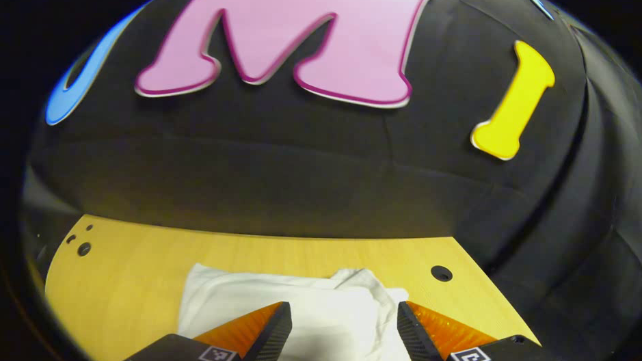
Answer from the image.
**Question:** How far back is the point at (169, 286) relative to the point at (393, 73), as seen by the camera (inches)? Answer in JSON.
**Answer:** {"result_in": 1.4}

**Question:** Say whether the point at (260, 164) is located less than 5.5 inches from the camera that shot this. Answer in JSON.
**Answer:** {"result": false}

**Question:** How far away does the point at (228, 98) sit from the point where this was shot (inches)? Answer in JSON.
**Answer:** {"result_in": 9.3}

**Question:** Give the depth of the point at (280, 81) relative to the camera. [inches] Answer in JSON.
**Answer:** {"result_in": 9.1}

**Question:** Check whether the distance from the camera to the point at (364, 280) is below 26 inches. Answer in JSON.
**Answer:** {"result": true}

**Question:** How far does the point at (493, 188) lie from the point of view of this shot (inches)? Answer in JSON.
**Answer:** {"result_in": 15.1}

